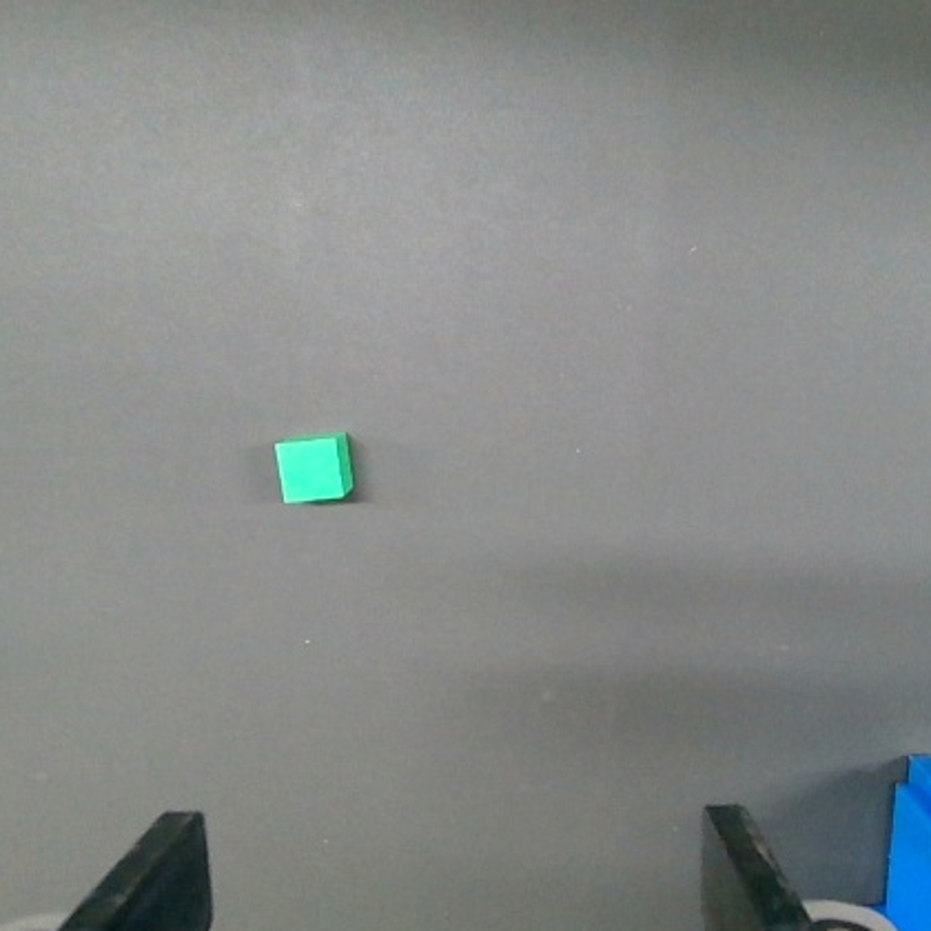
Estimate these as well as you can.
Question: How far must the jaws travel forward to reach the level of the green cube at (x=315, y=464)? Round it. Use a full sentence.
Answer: The approach-axis offset between the TCP and the green cube at (x=315, y=464) is 34 centimetres.

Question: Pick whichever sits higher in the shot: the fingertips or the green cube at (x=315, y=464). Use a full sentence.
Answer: In the shot, the green cube at (x=315, y=464) appears higher than the fingertips.

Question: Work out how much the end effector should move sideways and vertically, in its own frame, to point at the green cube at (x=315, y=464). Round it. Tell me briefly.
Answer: It's 10 centimetres left and 8 centimetres up.

